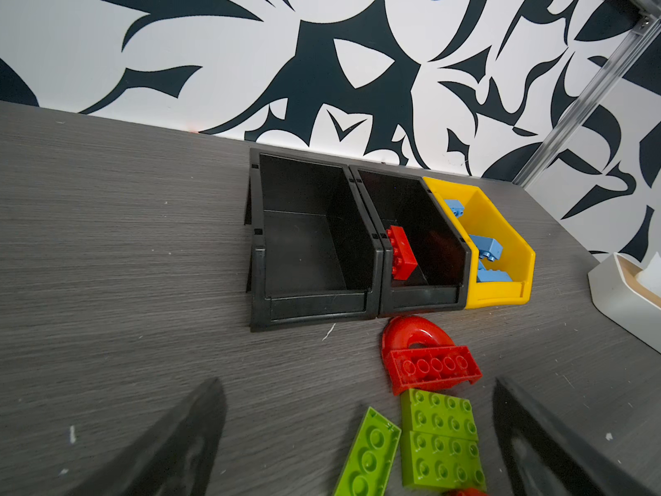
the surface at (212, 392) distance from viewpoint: 9.6 centimetres.
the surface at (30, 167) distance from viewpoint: 32.6 centimetres.
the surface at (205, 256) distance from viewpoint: 31.1 centimetres.
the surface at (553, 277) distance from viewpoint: 49.3 centimetres.
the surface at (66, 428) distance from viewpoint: 20.0 centimetres.
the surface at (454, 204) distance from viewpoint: 42.1 centimetres.
